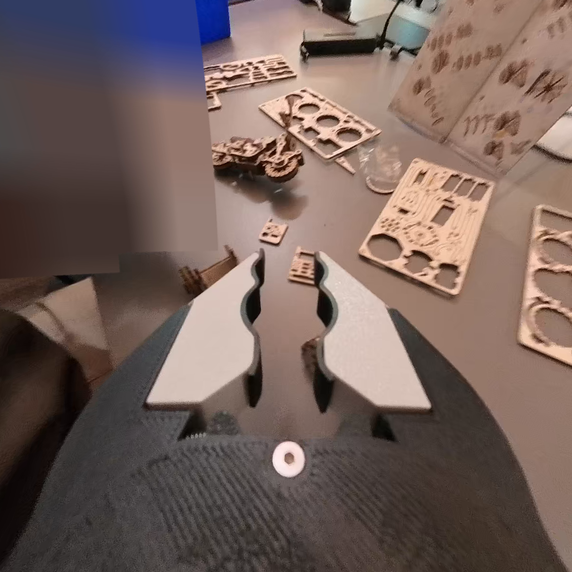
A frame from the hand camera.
For point (318, 77) versus point (571, 233), closer to the camera is point (571, 233).
For point (209, 270) versus point (491, 166), closer to the camera is point (209, 270).
For point (290, 46) versus point (479, 292), closer to the camera is point (479, 292).
Relative to the camera, point (402, 107) sits at a depth of 34 centimetres.
Point (209, 270) lies at a distance from point (571, 233) of about 34 centimetres.
The real-world distance between point (491, 166) and point (290, 46) is approximately 44 centimetres.
A string stretched from point (479, 292) to point (318, 77) would measure 42 centimetres.
